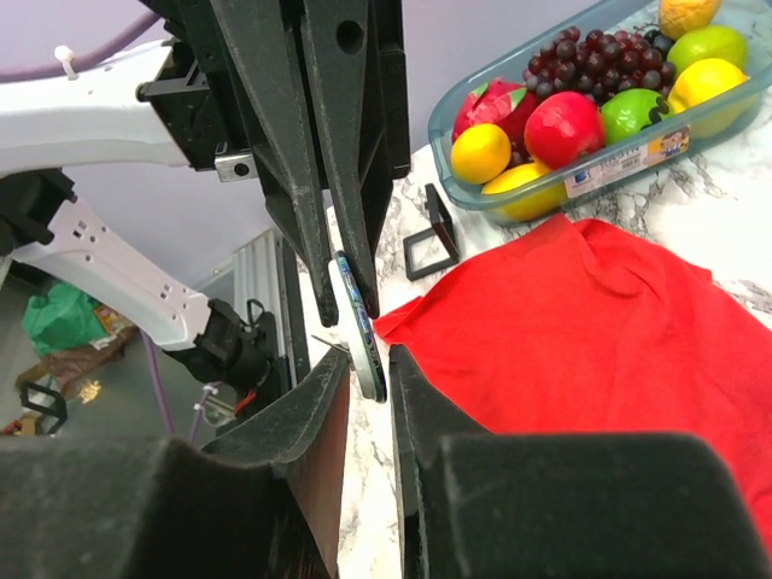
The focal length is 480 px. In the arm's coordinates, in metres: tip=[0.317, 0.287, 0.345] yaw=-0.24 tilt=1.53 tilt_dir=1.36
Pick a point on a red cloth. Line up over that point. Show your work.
Red cloth: at (574, 328)
Spot straight below the gripper: (370, 354)
Offset right in the picture: about 0.048 m
Offset up in the picture: about 0.173 m
Picture right, in the arm's axes = (cos(yaw), sin(yaw)) = (cos(-0.24), sin(-0.24)) = (0.971, -0.238)
Picture up, in the arm's axes = (-sin(yaw), cos(yaw)) = (0.238, 0.971)
Move = offset right * picture right + offset up * picture up = 0.048 * (0.971, -0.238) + 0.173 * (0.238, 0.971) = (0.088, 0.157) m
Goal = tip + move = (0.317, 0.287) + (0.088, 0.157) = (0.405, 0.444) m
Distance to move = sqrt(0.088^2 + 0.157^2) = 0.180 m
Lined up before moving (within 0.02 m)? 0.180 >= 0.02, so no
